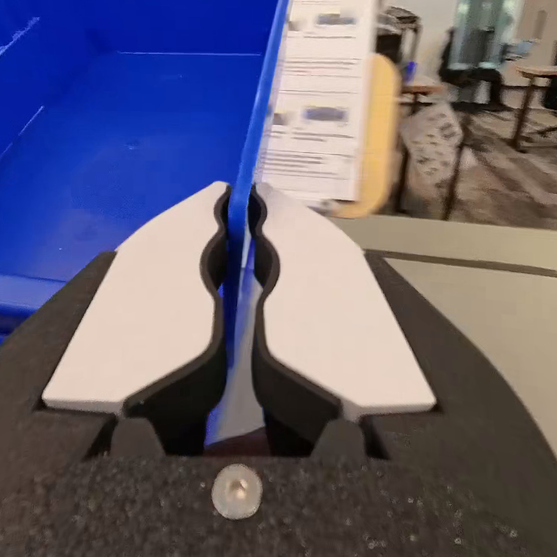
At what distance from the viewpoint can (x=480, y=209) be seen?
8.862ft

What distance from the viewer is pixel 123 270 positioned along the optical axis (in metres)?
0.087

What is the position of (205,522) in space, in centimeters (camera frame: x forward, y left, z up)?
(5.1, 0.9, -2.7)

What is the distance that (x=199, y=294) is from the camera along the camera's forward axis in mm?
84

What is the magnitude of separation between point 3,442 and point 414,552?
5.6cm

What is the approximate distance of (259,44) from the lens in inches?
12.00

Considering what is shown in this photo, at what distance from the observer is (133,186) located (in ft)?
0.769

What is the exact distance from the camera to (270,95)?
137mm

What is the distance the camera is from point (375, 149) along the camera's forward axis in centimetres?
52.8

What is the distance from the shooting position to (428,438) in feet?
0.216

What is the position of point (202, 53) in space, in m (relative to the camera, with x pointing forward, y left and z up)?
(0.313, 0.069, 0.201)

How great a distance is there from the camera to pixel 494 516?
2.34 inches

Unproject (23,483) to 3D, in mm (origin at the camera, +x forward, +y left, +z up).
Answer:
(55, 35, -26)
